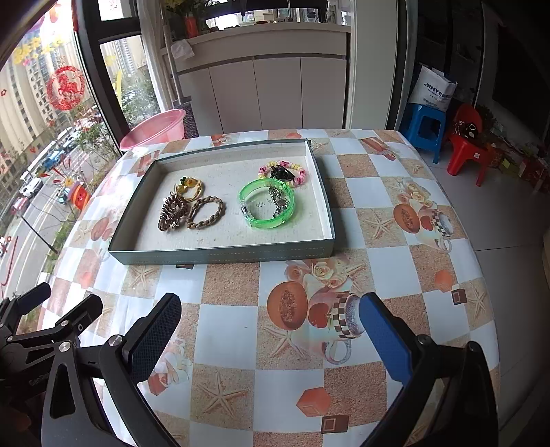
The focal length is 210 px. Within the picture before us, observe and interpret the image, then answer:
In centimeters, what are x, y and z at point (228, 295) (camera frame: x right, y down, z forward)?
(-4.5, 6.5, 21.9)

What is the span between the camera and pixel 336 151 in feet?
1.175

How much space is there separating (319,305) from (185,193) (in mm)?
261

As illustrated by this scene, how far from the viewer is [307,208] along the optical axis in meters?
0.277

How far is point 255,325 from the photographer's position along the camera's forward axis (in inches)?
7.78

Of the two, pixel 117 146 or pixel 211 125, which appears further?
pixel 211 125

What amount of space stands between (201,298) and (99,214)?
0.967ft

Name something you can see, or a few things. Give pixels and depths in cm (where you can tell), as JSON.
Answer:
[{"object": "desk", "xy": [378, 193], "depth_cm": 28.7}, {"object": "coiled band", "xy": [172, 213]}, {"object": "tray", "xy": [220, 253], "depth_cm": 22.3}]

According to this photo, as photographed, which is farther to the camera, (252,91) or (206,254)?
(252,91)

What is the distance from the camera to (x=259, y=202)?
0.958 ft

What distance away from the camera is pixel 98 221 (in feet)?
0.997

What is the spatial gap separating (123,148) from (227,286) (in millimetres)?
1000

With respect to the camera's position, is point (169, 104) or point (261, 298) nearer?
point (261, 298)

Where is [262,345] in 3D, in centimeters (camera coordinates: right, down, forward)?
(-0.7, 10.7, 18.5)

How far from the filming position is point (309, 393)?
0.498ft

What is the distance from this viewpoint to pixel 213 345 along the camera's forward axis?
0.615 feet

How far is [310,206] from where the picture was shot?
280 mm

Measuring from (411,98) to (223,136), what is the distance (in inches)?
54.36
